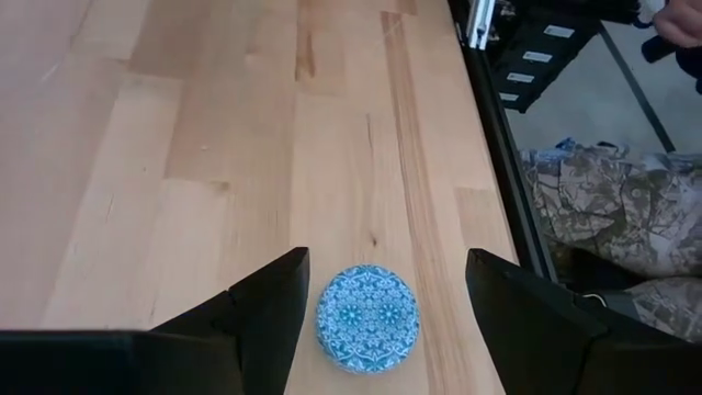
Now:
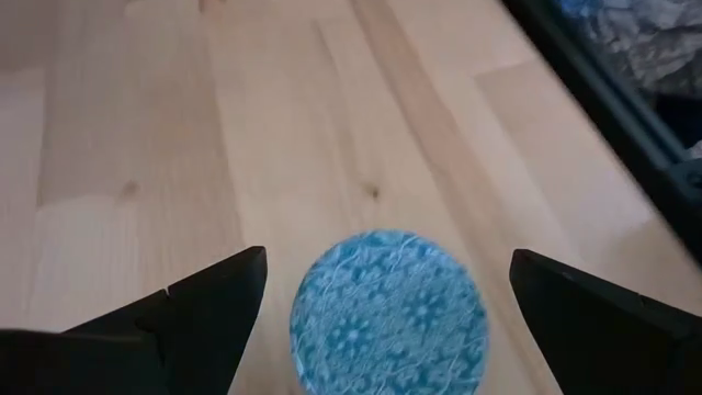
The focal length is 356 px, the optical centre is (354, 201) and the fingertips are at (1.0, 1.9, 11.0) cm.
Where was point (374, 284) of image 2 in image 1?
[368, 293]
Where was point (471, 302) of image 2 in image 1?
[413, 317]
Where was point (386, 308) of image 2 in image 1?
[371, 307]
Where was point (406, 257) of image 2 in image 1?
[388, 284]
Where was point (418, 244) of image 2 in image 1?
[396, 280]
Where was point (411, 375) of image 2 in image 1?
[375, 343]
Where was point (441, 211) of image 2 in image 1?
[410, 264]
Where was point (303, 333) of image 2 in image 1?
[327, 305]
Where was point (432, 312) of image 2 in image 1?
[393, 316]
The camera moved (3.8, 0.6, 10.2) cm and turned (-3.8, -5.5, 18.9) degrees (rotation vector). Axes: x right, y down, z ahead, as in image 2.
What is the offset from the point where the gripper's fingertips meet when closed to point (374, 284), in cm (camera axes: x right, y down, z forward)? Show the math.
In image 1: (368, 293)
Lens distortion: small
Without the rotation = (368, 293) rotated by (3.8, 5.5, -18.9) degrees = (427, 255)
Shift in x = 427 − 374 = 53 px
Pixels from centre = 427 − 354 = 73 px
Depth = (focal length × move right − pixels from centre × move ahead) / shift = (356 × 3.8 − 73 × 10.2) / 53 = (1352.8 − 744.6) / 53 = 608.2 / 53 = 11.5 cm
Right of the camera = (x − centre x) × depth / focal length = (374 − 354) × 11.5 / 356 = 0.6 cm
Down from the camera = (y − centre y) × depth / focal length = (284 − 201) × 11.5 / 356 = 2.7 cm
Offset = (right, down, depth) − fingertips = (0.6, 2.7, 11.5) − (1.0, 1.9, 11.0) = (-0.4, 0.8, 0.5) cm
If I closed now, would that point be between the fingertips? yes
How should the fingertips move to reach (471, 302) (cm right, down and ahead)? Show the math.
In image 1: (413, 317)
Lens distortion: small
Without the rotation = (413, 317) rotated by (3.8, 5.5, -18.9) degrees = (478, 263)
Shift in y = 263 − 302 = -39 px
Pixels from centre = 263 − 201 = 62 px
Depth = (focal length × move down − pixels from centre × move ahead) / shift = (356 × 0.6 − 62 × 10.2) / (-39) = (213.6 − 632.4) / (-39) = -418.8 / (-39) = 10.7 cm
Right of the camera = (x − centre x) × depth / focal length = (471 − 354) × 10.7 / 356 = 3.5 cm
Down from the camera = (y − centre y) × depth / focal length = (302 − 201) × 10.7 / 356 = 3.0 cm
Offset = (right, down, depth) − fingertips = (3.5, 3.0, 10.7) − (1.0, 1.9, 11.0) = (2.5, 1.1, -0.3) cm
If I closed now, would that point be between the fingertips? maybe
